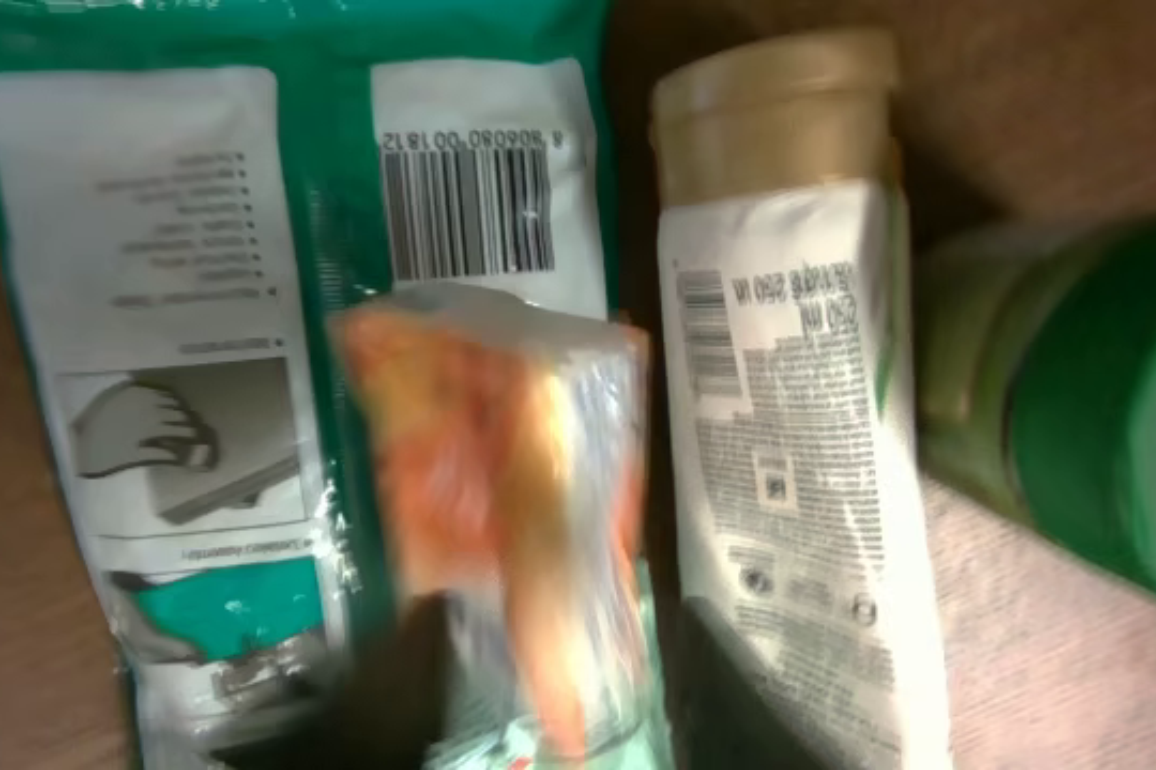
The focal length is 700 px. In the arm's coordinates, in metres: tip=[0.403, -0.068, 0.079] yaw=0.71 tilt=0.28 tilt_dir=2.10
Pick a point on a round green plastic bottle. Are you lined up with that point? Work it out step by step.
Round green plastic bottle: at (1086, 407)
Where the gripper would land: (528, 481)
Error right in the picture ≈ 0.083 m
Error up in the picture ≈ 0.030 m
Picture right, in the arm's axes = (cos(yaw), sin(yaw)) = (cos(0.71), sin(0.71)) = (0.758, 0.652)
Picture up, in the arm's axes = (-sin(yaw), cos(yaw)) = (-0.652, 0.758)
Move = error right × picture right + error up × picture up = 0.083 × (0.758, 0.652) + 0.030 × (-0.652, 0.758) = (0.043, 0.077) m
Target = tip + move = (0.403, -0.068) + (0.043, 0.077) = (0.446, 0.009) m
Length of the move = √(0.043² + 0.077²) = 0.088 m
Lined up (within 0.02 m)? 0.088 ≥ 0.02, so no
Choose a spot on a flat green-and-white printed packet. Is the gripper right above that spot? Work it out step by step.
Flat green-and-white printed packet: at (165, 321)
Where the gripper would land: (528, 481)
Error right in the picture ≈ -0.079 m
Error up in the picture ≈ 0.038 m
Picture right, in the arm's axes = (cos(yaw), sin(yaw)) = (cos(0.71), sin(0.71)) = (0.758, 0.652)
Picture up, in the arm's axes = (-sin(yaw), cos(yaw)) = (-0.652, 0.758)
Move = error right × picture right + error up × picture up = -0.079 × (0.758, 0.652) + 0.038 × (-0.652, 0.758) = (-0.085, -0.023) m
Target = tip + move = (0.403, -0.068) + (-0.085, -0.023) = (0.318, -0.091) m
Length of the move = √((-0.085)² + (-0.023)²) = 0.088 m
Lined up (within 0.02 m)? 0.088 ≥ 0.02, so no
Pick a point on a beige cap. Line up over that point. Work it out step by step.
Beige cap: at (776, 118)
Where the gripper would land: (528, 481)
Error right in the picture ≈ 0.042 m
Error up in the picture ≈ 0.077 m
Picture right, in the arm's axes = (cos(yaw), sin(yaw)) = (cos(0.71), sin(0.71)) = (0.758, 0.652)
Picture up, in the arm's axes = (-sin(yaw), cos(yaw)) = (-0.652, 0.758)
Move = error right × picture right + error up × picture up = 0.042 × (0.758, 0.652) + 0.077 × (-0.652, 0.758) = (-0.018, 0.086) m
Target = tip + move = (0.403, -0.068) + (-0.018, 0.086) = (0.385, 0.018) m
Length of the move = √((-0.018)² + 0.086²) = 0.088 m
Already lined up (within 0.02 m)? 0.088 ≥ 0.02, so no
